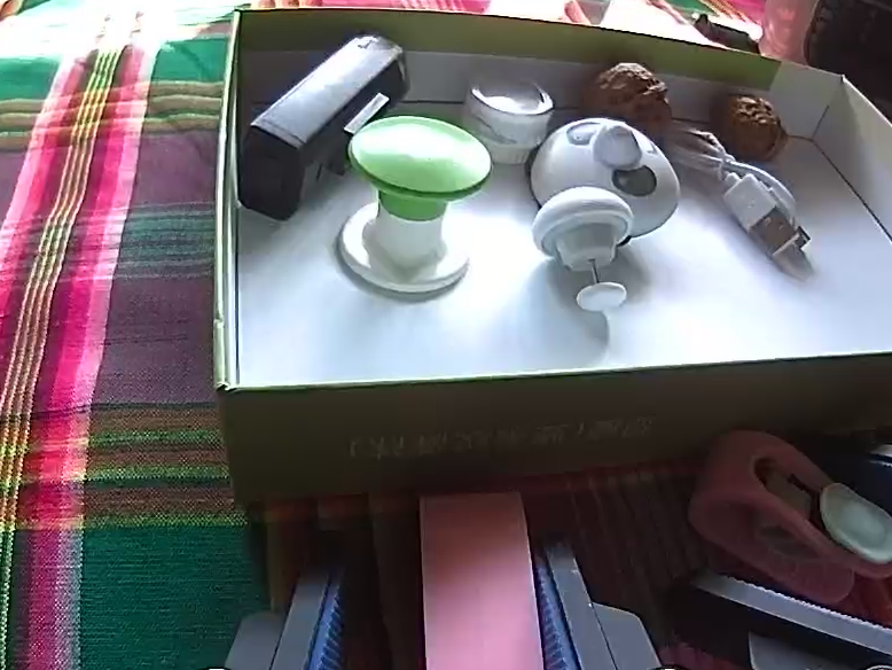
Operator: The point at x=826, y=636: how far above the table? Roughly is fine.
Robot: 0.03 metres
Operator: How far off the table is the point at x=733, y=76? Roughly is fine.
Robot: 0.03 metres
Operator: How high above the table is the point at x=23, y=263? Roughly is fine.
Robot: 0.00 metres
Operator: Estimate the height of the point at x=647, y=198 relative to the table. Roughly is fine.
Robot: 0.02 metres
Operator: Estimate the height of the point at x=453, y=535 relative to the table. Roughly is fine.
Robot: 0.02 metres
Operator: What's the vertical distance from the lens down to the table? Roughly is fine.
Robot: 0.12 metres
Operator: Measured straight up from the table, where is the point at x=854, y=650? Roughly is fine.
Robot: 0.03 metres
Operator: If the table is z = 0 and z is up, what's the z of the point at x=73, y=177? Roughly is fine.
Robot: 0.00 metres
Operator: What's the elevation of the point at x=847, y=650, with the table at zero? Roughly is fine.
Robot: 0.03 metres
